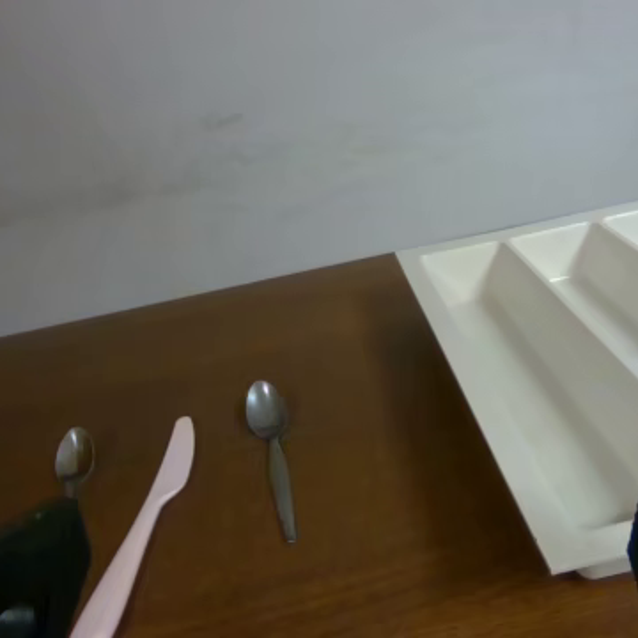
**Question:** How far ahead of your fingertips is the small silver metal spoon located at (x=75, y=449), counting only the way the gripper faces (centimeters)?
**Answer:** Approx. 24.8 cm.

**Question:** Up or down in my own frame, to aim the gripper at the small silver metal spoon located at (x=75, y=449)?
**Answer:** Down.

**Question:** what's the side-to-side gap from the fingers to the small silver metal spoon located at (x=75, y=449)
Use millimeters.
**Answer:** 201 mm to the left.

